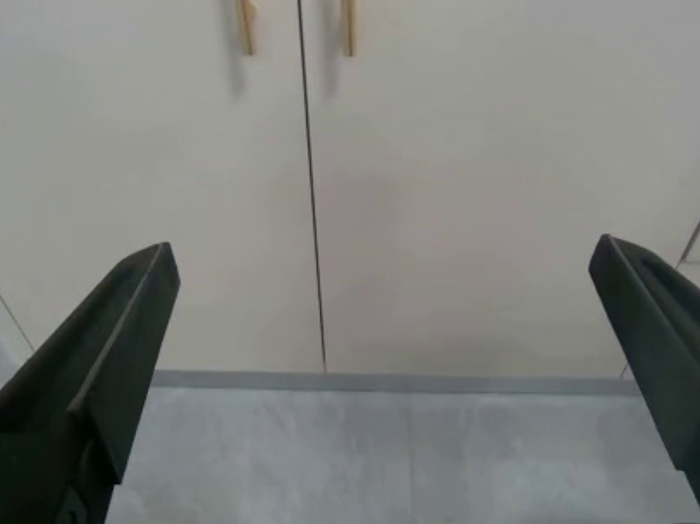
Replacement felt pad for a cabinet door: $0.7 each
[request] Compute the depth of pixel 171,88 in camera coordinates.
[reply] 47.4 cm.
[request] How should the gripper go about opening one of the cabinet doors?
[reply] Grip its handle gently but firmly and pull the door slowly outward.
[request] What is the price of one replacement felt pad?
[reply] $0.7
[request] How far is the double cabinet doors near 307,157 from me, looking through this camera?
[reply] 51.7 cm.
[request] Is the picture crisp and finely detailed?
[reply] No, it looks rather soft, with little fine detail.
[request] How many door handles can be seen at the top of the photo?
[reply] Two handles
